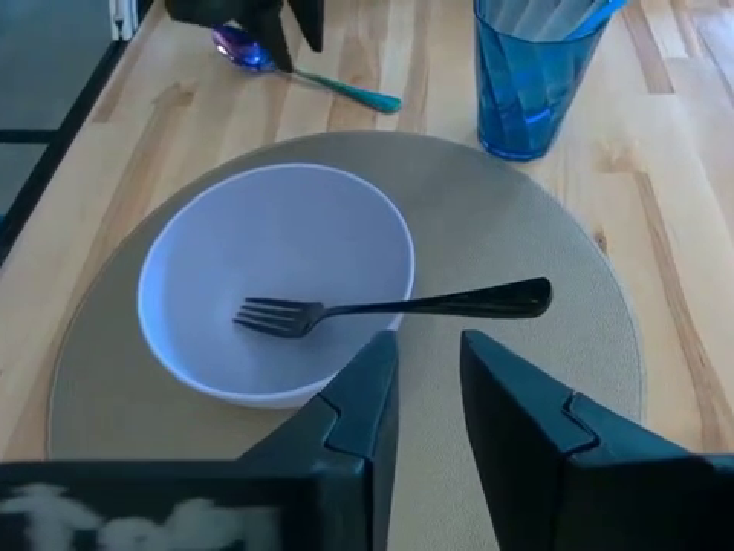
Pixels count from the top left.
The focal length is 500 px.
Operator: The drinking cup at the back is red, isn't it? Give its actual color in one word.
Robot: Blue
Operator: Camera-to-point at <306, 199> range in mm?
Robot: 317
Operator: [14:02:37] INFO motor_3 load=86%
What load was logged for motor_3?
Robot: The logged load for motor_3 was 86%.
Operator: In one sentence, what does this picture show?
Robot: It shows dark gripper fingers near a white bowl and a black fork on a placemat, with a blue cup and a colorful spoon on the wooden table behind.
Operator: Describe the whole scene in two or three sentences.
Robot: A white bowl with a black fork resting across it sits on a round grey placemat on a wooden table. A blue cup stands behind it to the right, and a shiny purple and teal spoon lies at the back left near a dark gripper. Another pair of dark gripper fingers reaches in from the bottom of the view.
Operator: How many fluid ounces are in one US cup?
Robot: One US cup holds 8 US fluid ounces.
